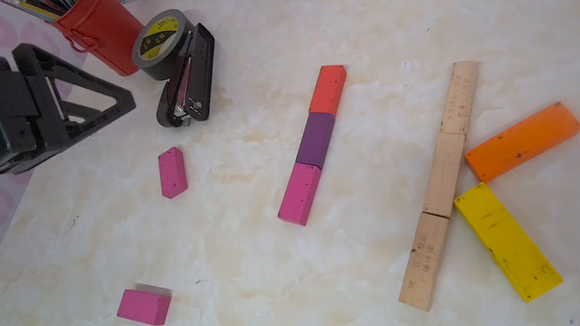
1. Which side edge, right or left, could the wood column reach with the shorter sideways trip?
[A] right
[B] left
A
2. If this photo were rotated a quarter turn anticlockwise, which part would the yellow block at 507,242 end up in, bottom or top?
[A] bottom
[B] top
B
